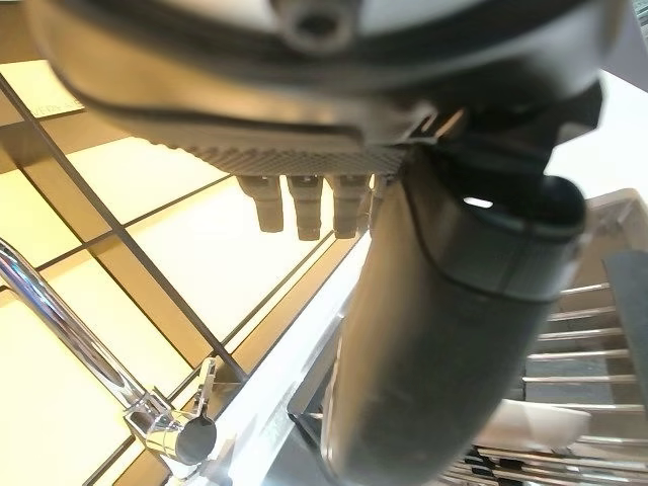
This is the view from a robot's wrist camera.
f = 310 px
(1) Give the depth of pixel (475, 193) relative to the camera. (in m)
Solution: Looks like 0.05 metres.
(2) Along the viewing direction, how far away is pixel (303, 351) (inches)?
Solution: It's about 17 inches away.
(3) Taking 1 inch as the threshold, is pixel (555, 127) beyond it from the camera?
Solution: yes
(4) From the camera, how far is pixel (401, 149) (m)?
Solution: It's about 0.06 metres away.
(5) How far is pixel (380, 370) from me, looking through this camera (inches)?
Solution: Maybe 3 inches.
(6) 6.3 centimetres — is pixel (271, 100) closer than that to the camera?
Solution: yes
